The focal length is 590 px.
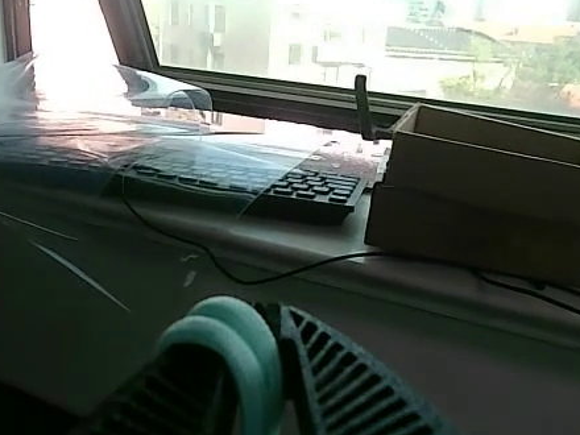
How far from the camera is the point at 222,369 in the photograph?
0.365 ft

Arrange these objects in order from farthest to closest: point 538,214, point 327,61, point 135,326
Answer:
1. point 327,61
2. point 135,326
3. point 538,214

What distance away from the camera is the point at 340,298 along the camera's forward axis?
41.0 centimetres

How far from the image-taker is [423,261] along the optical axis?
392 millimetres

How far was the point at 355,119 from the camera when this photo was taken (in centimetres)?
67.7

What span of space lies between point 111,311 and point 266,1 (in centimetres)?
39.6

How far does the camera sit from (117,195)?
467mm

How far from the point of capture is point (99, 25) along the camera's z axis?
74.6cm

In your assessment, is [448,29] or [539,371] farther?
[448,29]

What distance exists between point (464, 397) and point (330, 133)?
34.3 cm

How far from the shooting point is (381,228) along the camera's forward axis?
39.0cm

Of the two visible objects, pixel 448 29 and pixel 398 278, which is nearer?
pixel 398 278

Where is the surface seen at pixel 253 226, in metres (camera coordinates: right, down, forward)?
(-0.026, 0.006, 0.433)

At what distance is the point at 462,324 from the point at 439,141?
120mm

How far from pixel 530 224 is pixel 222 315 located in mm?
293

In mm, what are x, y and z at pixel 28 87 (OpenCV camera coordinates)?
(-232, -115, 541)

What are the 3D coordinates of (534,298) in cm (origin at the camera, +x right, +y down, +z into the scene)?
(15.2, 5.0, 36.3)

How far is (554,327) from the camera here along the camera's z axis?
1.164 feet

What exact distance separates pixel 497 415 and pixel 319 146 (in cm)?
29.7

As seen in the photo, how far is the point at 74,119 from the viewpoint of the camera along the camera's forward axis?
0.528 m

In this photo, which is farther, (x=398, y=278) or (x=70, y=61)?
(x=70, y=61)

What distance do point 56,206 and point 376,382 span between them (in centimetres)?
42.1

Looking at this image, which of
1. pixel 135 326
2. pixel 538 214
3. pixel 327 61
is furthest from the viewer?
pixel 327 61
